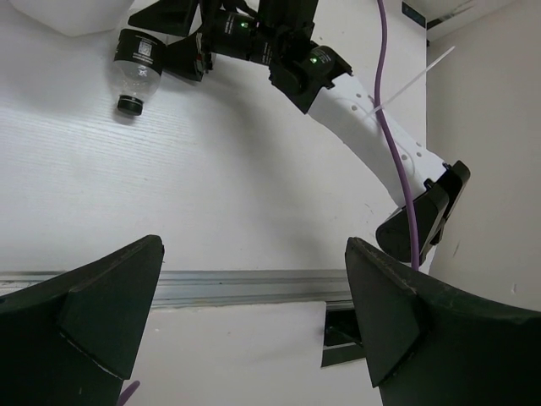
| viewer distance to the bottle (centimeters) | 43.4 |
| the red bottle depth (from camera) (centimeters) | not in this picture |
